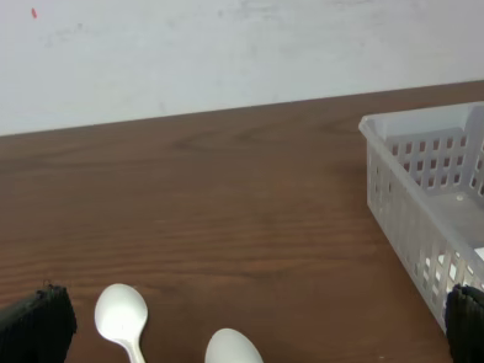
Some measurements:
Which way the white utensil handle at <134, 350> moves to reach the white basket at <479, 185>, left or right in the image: right.
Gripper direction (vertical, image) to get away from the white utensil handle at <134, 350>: up.
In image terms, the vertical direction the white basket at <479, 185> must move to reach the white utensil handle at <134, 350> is down.
